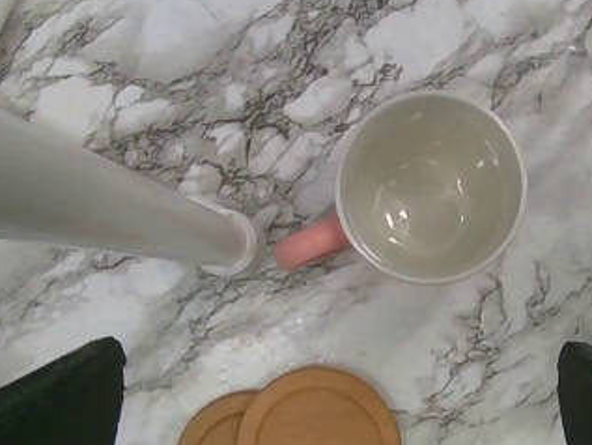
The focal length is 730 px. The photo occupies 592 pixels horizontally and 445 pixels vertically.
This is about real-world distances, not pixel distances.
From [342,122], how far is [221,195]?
8.0 centimetres

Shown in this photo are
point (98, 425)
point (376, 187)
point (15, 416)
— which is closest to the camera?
point (15, 416)

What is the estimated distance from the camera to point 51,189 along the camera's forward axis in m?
0.164

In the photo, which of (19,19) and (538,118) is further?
(19,19)

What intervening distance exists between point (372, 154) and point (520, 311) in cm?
13.1

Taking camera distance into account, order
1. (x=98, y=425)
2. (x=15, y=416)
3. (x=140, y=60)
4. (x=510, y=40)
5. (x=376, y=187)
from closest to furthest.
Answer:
(x=15, y=416)
(x=98, y=425)
(x=376, y=187)
(x=510, y=40)
(x=140, y=60)

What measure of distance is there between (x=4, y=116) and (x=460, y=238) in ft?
0.925

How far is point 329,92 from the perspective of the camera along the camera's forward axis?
1.379 ft

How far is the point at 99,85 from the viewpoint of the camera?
438 mm

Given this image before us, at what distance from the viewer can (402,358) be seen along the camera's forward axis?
1.324ft

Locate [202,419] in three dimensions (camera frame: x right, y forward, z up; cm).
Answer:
(-5.1, 40.9, -11.0)

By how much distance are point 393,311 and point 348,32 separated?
6.28 inches

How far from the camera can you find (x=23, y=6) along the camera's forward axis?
1.468 ft

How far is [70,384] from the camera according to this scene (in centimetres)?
12.6

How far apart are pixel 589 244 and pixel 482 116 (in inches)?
5.23

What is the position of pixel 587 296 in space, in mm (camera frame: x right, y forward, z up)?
(163, 392, -41)

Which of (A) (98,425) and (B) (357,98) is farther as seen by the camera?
(B) (357,98)

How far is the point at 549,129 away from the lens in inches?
15.83

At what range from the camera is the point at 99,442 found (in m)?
0.139

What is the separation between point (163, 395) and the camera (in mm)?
420

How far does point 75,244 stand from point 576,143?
0.984ft

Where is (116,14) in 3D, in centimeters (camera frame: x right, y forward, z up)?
(-10.2, 44.0, 11.9)

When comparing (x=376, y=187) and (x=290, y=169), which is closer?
(x=376, y=187)
